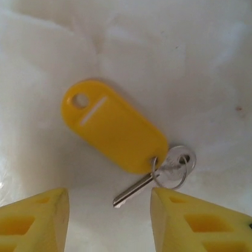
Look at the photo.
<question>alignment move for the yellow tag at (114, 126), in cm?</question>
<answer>Right 0.2 cm, up 2.6 cm.</answer>
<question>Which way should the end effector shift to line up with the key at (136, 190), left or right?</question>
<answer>Right.</answer>
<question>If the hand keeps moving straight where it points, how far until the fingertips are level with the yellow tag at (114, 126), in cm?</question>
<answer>1.2 cm.</answer>
